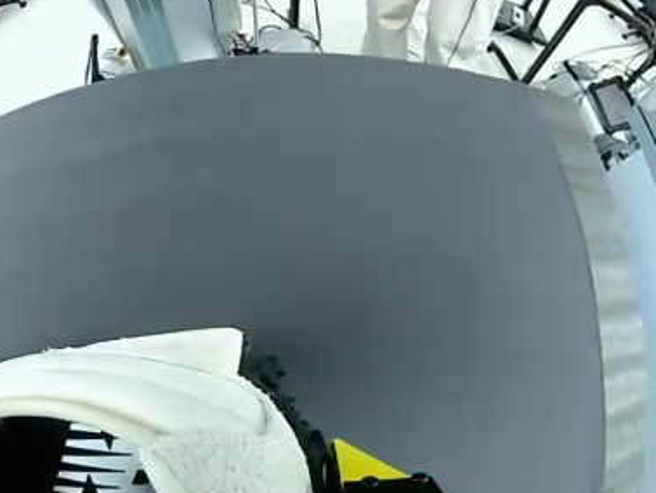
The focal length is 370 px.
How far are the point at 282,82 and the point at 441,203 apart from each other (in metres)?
0.26

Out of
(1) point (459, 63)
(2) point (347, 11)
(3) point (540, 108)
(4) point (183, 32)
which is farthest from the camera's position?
(2) point (347, 11)

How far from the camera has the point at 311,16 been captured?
1.44m

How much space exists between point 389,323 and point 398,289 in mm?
38

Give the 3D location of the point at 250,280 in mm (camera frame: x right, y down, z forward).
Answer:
(-78, 33, 363)

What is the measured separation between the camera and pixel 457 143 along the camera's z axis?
455 mm

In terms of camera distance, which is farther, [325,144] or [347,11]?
[347,11]

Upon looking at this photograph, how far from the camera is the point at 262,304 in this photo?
35.7 centimetres

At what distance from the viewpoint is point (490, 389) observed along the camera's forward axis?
13.84 inches

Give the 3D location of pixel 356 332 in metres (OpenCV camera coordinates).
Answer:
(0.029, 0.085, 0.358)

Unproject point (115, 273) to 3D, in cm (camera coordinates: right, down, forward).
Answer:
(-23.0, 2.3, 35.0)

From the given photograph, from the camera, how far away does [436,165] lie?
0.44 meters

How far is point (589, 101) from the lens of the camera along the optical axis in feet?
4.03

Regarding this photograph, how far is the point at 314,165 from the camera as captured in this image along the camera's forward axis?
0.42 metres

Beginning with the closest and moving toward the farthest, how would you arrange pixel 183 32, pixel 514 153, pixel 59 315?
pixel 59 315, pixel 514 153, pixel 183 32

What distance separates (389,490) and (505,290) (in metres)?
0.37

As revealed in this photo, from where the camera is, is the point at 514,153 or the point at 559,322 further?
the point at 514,153

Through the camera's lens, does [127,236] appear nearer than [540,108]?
Yes

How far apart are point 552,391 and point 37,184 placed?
0.71 m

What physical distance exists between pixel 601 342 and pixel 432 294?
0.892 ft

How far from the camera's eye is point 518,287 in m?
0.40

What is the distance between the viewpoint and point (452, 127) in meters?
0.46

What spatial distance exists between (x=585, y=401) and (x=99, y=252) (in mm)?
623
